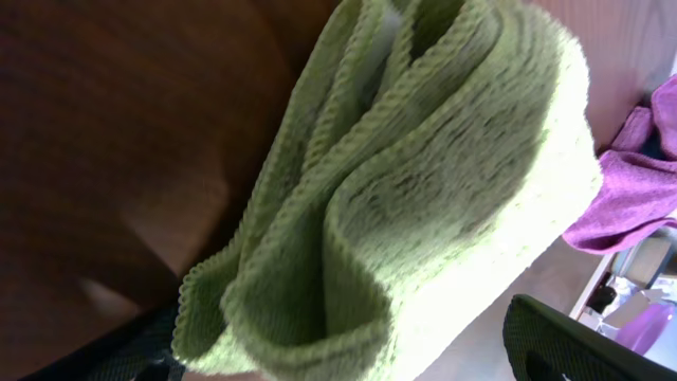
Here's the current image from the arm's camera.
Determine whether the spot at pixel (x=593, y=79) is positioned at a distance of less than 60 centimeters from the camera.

yep

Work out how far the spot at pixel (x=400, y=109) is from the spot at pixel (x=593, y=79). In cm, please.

27.2 centimeters

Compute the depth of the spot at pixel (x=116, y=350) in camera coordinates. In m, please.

0.067 meters

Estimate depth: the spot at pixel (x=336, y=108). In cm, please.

7.8 centimeters

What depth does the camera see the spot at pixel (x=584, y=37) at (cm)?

21.4 centimeters

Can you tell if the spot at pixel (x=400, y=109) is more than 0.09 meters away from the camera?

nope

